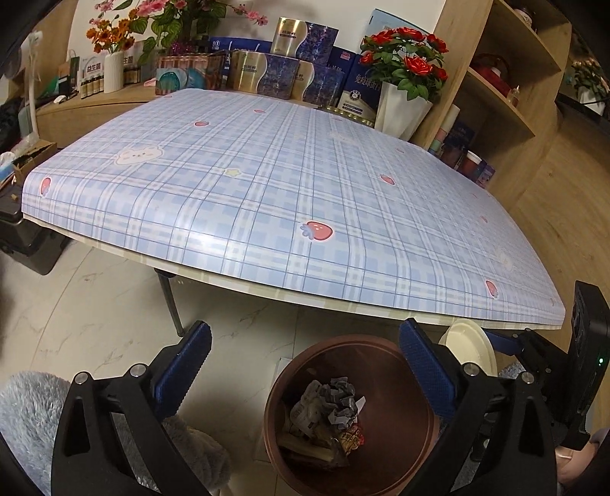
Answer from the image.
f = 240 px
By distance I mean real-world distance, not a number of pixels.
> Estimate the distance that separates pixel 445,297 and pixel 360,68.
88.0 centimeters
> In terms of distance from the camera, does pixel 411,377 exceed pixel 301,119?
nope
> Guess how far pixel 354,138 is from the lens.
46.0 centimeters
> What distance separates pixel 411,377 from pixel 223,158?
41.9 centimeters
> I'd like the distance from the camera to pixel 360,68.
66.7 centimeters
